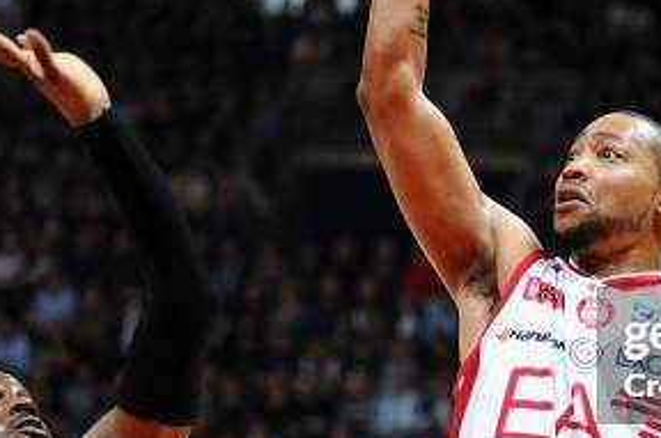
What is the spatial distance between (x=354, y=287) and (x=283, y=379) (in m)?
2.15

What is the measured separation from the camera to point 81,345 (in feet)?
67.7

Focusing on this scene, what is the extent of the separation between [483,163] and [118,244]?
4.30 m

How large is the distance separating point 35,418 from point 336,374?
14.7 meters

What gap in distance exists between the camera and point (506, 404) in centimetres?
517

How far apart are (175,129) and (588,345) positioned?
64.8 ft

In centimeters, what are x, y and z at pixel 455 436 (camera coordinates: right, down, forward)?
(31, 54, 527)

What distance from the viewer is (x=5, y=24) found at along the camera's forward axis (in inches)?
1098

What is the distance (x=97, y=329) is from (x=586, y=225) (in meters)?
15.8

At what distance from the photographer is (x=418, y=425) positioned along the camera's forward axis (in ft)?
61.3

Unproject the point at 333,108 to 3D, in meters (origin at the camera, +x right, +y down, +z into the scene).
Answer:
(0.04, -1.30, 25.37)

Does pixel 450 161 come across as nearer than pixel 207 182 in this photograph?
Yes

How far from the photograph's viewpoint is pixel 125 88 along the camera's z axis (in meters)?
26.0

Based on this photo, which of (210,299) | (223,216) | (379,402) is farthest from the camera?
(223,216)

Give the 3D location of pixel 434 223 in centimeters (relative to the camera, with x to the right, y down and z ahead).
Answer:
(26, 1, 542)

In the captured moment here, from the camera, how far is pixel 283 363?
20099 mm

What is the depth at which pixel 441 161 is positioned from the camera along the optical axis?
17.7 feet

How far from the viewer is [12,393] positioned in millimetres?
5137

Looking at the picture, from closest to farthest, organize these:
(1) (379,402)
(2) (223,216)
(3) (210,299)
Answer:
1. (3) (210,299)
2. (1) (379,402)
3. (2) (223,216)

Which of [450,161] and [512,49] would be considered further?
[512,49]

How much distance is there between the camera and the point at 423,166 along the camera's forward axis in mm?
5378

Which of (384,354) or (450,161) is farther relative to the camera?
(384,354)

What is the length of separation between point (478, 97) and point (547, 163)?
7.46 ft
